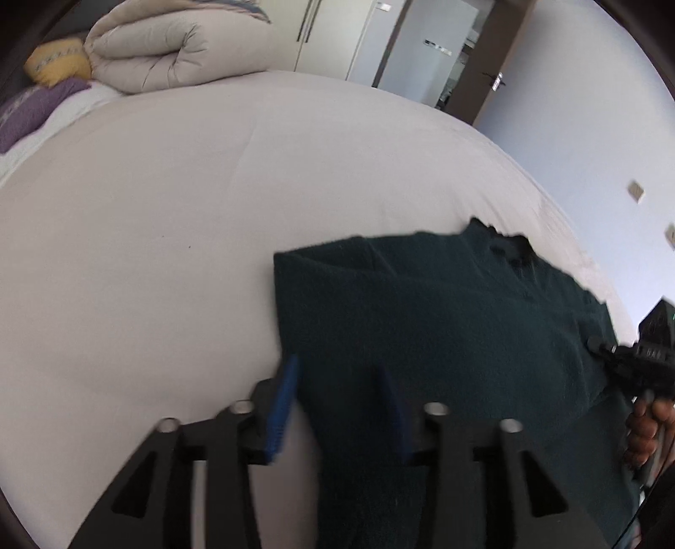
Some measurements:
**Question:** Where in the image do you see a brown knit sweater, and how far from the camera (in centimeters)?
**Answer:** no brown knit sweater in this image

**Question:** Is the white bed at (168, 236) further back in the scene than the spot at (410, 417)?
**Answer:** yes

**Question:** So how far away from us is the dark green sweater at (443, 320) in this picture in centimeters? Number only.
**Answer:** 15.2

